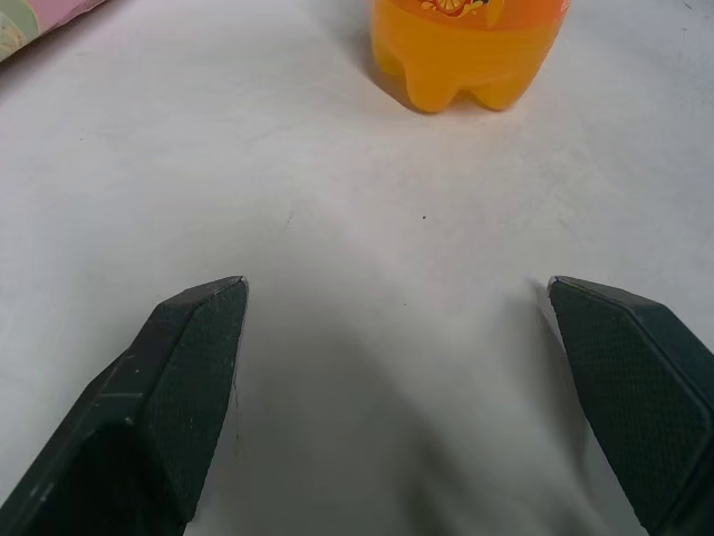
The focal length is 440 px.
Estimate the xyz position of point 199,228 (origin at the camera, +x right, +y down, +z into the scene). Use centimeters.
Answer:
(-4.1, -1.1, 11.5)

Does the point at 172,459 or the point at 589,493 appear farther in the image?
the point at 589,493

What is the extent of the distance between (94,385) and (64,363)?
0.040 metres

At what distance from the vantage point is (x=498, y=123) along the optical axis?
0.144 metres

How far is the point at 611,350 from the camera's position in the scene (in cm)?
7.6

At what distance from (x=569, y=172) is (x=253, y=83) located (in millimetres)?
106

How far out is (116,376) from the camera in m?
0.061

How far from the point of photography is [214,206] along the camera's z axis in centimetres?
11.9

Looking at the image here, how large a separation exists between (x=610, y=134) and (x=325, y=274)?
10.7 cm

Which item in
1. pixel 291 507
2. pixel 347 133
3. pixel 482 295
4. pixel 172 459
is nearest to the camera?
pixel 172 459

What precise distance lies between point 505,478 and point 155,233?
0.099 meters

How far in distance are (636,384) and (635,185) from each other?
8.6cm

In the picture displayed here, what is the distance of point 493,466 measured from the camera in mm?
87

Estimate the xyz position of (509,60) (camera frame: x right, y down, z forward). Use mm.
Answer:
(43, -59, 124)

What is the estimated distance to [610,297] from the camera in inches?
3.16

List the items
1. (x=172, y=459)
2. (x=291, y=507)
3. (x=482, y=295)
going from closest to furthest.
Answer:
1. (x=172, y=459)
2. (x=291, y=507)
3. (x=482, y=295)

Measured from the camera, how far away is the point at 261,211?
119mm

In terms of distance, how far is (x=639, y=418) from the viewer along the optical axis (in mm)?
66

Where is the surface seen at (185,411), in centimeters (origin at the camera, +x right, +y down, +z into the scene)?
(-2.6, 2.2, 6.7)

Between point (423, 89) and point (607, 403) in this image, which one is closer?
point (607, 403)

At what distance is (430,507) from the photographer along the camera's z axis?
8.3 cm

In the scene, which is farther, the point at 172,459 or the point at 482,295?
the point at 482,295
